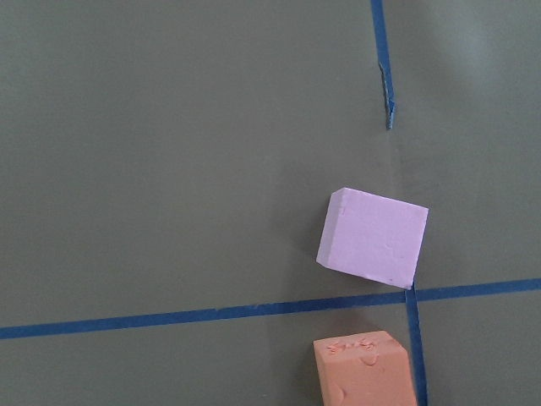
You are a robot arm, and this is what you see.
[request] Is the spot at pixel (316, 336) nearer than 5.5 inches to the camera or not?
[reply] No.
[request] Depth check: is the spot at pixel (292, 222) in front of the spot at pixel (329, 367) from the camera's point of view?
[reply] No.
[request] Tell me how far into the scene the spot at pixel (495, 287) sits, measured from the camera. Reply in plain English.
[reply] In camera coordinates, the spot at pixel (495, 287) has a depth of 13.3 inches.
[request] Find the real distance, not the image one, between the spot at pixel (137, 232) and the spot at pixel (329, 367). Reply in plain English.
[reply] The segment joining the spot at pixel (137, 232) and the spot at pixel (329, 367) has a length of 7.5 inches.
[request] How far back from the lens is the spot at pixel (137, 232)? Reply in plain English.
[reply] The distance from the camera to the spot at pixel (137, 232) is 13.3 inches.
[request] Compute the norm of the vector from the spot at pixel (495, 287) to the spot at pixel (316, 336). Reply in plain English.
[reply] The vector from the spot at pixel (495, 287) to the spot at pixel (316, 336) has a length of 6.3 inches.
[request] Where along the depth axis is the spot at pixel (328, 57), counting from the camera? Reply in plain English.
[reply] Along the camera's viewing axis, the spot at pixel (328, 57) is 13.6 inches out.
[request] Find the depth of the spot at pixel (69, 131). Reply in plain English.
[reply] Along the camera's viewing axis, the spot at pixel (69, 131) is 13.4 inches out.
